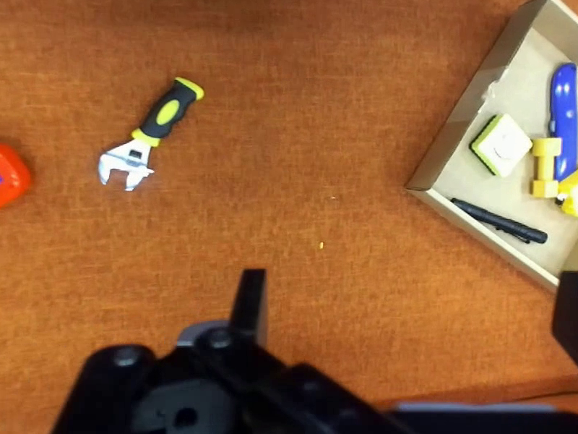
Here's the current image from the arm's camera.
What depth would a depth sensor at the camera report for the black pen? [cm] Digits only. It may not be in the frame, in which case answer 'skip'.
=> 60.1
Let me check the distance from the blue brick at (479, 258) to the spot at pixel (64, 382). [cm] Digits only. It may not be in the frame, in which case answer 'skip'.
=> skip
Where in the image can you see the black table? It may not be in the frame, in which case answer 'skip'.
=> skip
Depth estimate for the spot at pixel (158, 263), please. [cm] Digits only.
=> 54.3
